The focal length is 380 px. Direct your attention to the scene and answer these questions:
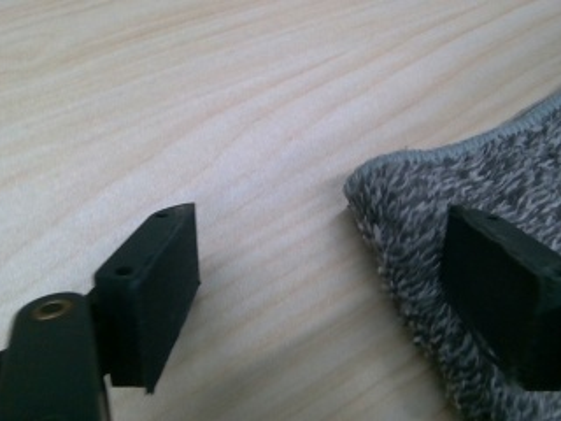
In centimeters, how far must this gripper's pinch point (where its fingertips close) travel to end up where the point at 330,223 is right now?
1.0

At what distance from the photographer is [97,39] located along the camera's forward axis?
141mm

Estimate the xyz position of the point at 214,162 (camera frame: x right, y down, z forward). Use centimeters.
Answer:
(-2.2, -1.6, 12.6)

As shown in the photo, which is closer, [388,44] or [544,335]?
[544,335]

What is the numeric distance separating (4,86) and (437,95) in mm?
157

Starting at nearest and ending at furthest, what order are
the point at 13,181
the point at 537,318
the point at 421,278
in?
the point at 537,318 < the point at 421,278 < the point at 13,181

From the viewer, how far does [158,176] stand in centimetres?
12.2

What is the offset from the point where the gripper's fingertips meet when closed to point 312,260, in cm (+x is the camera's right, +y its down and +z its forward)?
(-0.2, 0.9, 0.4)

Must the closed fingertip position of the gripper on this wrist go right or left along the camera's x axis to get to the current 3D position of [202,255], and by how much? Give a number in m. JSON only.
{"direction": "left", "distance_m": 0.035}

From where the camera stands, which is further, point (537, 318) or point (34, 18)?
point (34, 18)

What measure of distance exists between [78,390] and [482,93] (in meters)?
0.164

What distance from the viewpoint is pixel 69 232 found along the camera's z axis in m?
0.112

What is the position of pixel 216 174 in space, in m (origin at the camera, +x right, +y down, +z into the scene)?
(-0.021, -0.012, 0.124)

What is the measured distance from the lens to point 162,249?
73 millimetres

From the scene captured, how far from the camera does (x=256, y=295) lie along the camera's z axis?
11.0cm

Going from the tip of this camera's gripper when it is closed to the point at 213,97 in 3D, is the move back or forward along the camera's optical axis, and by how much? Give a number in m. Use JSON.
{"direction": "forward", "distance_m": 0.024}

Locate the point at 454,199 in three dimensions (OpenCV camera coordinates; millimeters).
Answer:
(47, -3, 102)

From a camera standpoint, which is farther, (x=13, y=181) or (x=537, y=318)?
(x=13, y=181)

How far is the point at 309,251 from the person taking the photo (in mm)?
117

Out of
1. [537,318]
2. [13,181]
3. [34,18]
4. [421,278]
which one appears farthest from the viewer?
[34,18]

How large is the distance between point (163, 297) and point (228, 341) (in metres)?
0.037

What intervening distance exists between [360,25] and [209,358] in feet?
0.464

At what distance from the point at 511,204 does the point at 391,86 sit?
66 millimetres

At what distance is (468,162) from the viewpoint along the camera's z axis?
0.110 metres

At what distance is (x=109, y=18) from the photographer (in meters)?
0.146

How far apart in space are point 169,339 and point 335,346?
0.163ft

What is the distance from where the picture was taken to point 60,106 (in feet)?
0.421
